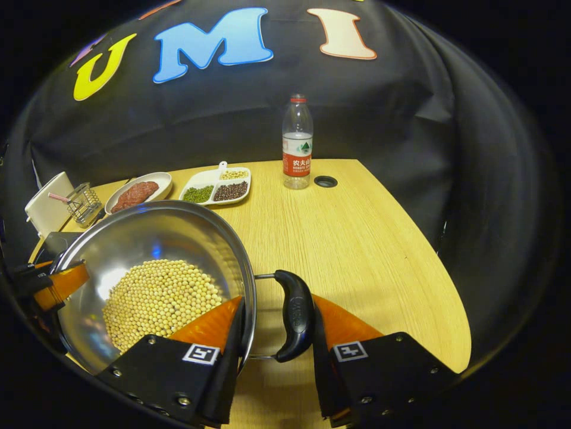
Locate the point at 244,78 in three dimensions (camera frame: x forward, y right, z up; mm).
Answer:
(364, -95, 394)

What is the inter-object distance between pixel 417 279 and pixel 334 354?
0.745 feet

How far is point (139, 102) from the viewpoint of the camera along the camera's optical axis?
34.5 cm

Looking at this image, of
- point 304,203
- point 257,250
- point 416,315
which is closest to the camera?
point 416,315

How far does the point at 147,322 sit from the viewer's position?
0.13m

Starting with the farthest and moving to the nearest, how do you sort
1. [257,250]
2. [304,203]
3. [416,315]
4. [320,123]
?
[320,123]
[304,203]
[257,250]
[416,315]

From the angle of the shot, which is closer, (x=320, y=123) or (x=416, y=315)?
(x=416, y=315)

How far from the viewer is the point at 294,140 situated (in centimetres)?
33.6

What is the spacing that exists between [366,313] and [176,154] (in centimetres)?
62.9

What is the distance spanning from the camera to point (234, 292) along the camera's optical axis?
16.2cm

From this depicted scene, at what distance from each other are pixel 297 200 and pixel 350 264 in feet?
0.59

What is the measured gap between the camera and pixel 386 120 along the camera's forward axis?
43.6cm

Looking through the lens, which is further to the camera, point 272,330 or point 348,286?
point 348,286

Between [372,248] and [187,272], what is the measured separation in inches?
10.12

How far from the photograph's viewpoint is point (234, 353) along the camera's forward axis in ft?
0.22

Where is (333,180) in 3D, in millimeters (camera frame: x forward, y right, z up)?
(433, 113, 91)

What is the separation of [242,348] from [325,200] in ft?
1.07

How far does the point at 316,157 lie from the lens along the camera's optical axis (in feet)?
1.76

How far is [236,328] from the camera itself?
88 mm

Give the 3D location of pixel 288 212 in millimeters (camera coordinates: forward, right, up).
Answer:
(341, 5, 4)

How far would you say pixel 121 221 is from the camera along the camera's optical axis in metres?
0.18

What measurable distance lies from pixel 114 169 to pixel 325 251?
0.78 meters

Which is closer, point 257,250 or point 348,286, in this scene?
point 348,286
